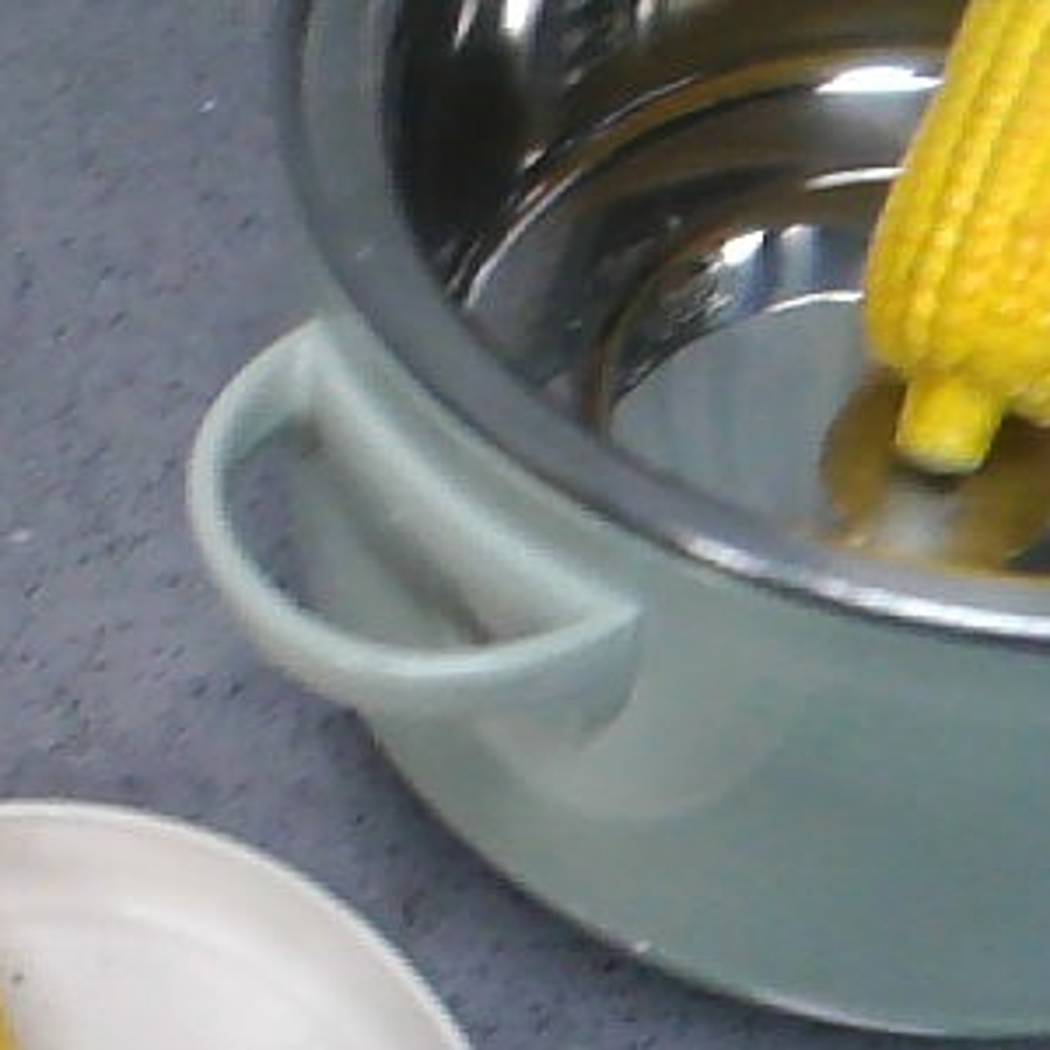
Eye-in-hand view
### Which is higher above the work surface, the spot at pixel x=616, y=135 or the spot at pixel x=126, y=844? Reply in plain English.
The spot at pixel x=616, y=135 is higher.

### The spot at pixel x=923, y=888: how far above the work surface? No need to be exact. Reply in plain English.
It's 8cm up.

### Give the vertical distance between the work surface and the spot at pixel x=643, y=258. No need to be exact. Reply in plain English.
Its height is 4cm.

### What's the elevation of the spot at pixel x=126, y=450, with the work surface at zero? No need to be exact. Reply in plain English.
It's 0cm up.

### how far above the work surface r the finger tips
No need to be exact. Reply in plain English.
I'd estimate 19cm.

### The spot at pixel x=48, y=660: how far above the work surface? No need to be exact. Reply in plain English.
It's 0cm up.

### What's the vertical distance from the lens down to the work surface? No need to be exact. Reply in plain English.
The camera is at 31cm.

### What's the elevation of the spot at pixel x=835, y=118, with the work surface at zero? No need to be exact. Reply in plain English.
It's 5cm up.

